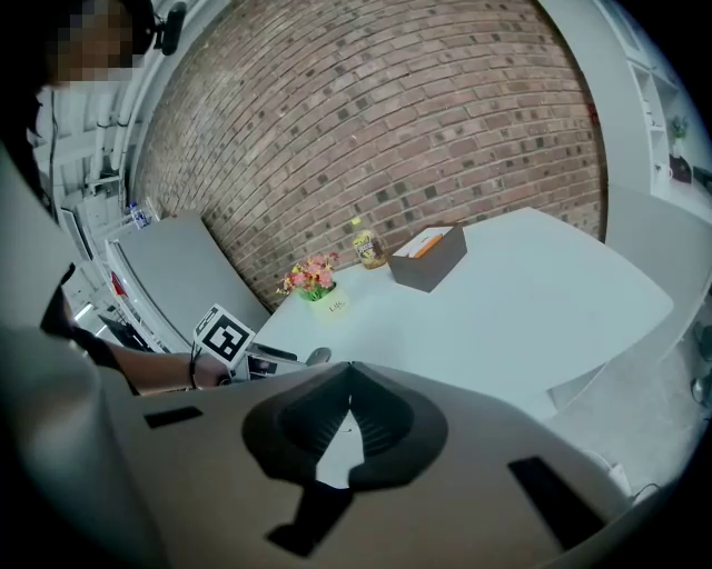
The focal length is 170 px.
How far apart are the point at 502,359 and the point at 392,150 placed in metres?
0.68

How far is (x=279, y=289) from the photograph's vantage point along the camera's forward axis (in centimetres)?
45.2

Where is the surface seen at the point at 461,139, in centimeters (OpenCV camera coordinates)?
(37.5, -50.6, 43.3)

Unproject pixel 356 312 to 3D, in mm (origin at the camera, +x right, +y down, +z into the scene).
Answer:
(3, 89, 471)

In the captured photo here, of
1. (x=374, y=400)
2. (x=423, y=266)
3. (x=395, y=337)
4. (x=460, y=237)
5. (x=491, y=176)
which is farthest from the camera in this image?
(x=491, y=176)

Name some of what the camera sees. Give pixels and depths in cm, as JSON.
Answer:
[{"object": "mouse", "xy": [319, 357], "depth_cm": 37.1}]

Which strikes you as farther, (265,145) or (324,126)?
(265,145)

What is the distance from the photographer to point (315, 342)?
44.1 cm

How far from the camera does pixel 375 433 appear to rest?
0.08 m

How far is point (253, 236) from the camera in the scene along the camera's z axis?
84.2 centimetres

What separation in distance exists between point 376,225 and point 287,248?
474 mm

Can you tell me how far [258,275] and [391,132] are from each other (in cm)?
103.2

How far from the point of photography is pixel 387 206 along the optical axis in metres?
0.63

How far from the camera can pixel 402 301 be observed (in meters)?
0.41

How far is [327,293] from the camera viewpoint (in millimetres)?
479

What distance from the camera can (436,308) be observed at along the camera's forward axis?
33.9cm

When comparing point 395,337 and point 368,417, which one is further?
point 395,337

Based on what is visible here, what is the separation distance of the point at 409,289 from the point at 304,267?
1.002 feet
